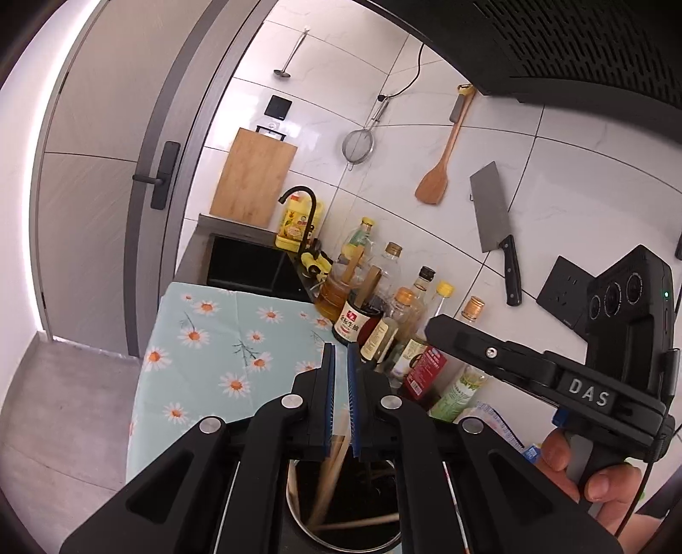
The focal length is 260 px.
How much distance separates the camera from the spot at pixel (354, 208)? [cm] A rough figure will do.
Approximately 94cm.
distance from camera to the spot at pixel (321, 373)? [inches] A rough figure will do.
Looks like 4in.
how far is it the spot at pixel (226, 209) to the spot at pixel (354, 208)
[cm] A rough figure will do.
Around 50cm, point to point.
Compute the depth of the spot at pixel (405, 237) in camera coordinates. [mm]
672mm, roughly.
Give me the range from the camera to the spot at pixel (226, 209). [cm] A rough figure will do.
It's roughly 94cm from the lens.
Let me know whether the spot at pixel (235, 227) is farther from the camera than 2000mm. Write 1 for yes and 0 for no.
0
